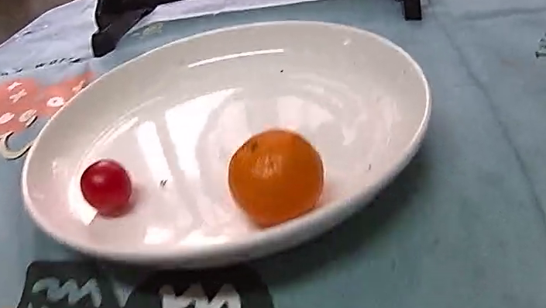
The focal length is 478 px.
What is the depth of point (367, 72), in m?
0.31
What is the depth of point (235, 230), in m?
0.24
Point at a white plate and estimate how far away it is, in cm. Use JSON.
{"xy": [353, 86], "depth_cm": 31.5}
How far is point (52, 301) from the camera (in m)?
0.24
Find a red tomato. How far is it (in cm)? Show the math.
Pixel: (106, 184)
Edges: (88, 204), (129, 174)
Apparent size = √((129 - 88)² + (204 - 174)²) = 51 px
True size ≈ 2.9 cm
Distance from the camera = focal length × true size / apparent size = 478 × 2.9 / 51 = 27.2 cm
